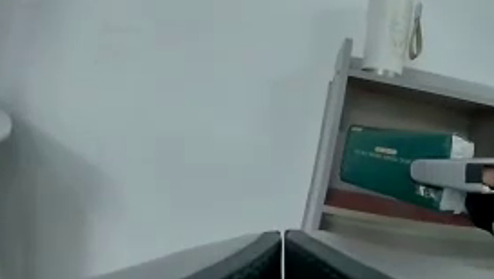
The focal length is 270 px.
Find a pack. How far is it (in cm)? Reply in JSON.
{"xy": [393, 165], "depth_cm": 30.5}
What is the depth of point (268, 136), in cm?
55.0
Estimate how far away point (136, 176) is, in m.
0.568
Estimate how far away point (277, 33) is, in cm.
56.6
